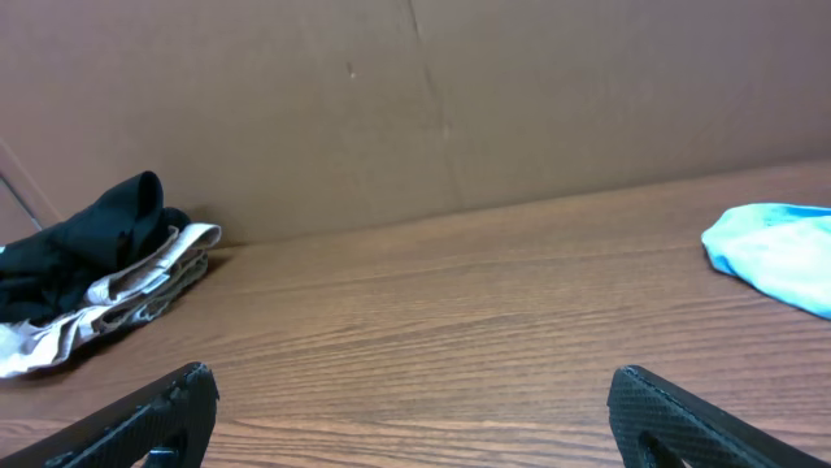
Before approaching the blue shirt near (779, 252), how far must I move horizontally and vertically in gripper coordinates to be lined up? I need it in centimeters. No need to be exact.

right 31 and down 9

